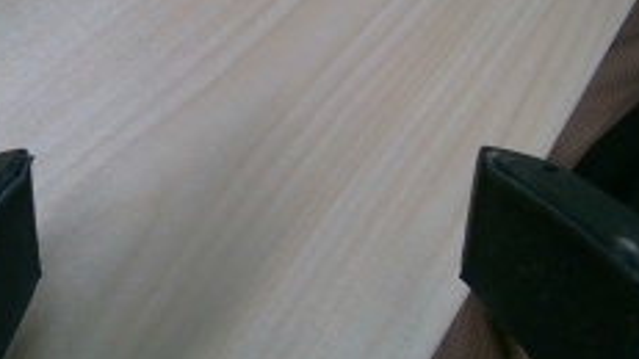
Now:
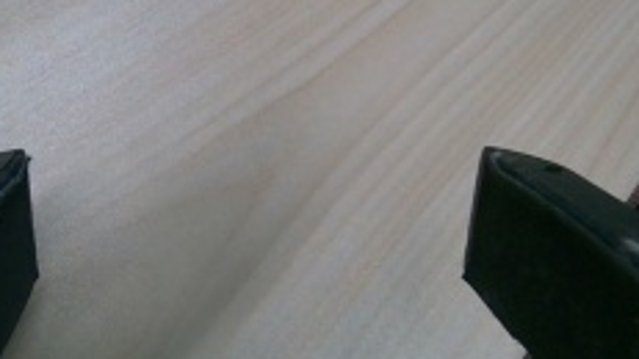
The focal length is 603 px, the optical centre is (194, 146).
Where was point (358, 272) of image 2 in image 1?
[271, 270]
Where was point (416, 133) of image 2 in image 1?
[322, 126]
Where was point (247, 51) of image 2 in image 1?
[143, 64]
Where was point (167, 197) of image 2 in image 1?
[70, 219]
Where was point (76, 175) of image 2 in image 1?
out of view
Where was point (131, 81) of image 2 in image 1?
[25, 108]
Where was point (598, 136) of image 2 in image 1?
[508, 107]
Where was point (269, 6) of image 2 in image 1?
[163, 17]
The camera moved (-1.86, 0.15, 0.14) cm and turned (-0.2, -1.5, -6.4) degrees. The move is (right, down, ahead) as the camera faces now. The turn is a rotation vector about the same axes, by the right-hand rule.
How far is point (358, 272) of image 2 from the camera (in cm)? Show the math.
In image 1: (271, 270)
Lens distortion: small
With the camera's turn undone = (271, 270) rotated by (0.2, 1.5, 6.4) degrees = (273, 277)
Shift in x = 273 - 358 = -85 px
Pixels from centre = 273 - 194 = 79 px
Depth = (focal length * move right - pixels from centre * move ahead) / shift = (603 * (-1.86) - 79 * 0.14) / (-85) = (-1121.58 - 11.06) / (-85) = -1132.64 / (-85) = 13.3 cm
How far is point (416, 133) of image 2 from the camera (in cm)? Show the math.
In image 1: (322, 126)
Lens distortion: small
With the camera's turn undone = (322, 126) rotated by (0.2, 1.5, 6.4) degrees = (340, 139)
Shift in x = 340 - 416 = -76 px
Pixels from centre = 340 - 194 = 146 px
Depth = (focal length * move right - pixels from centre * move ahead) / shift = (603 * (-1.86) - 146 * 0.14) / (-76) = (-1121.58 - 20.44) / (-76) = -1142.02 / (-76) = 15.0 cm
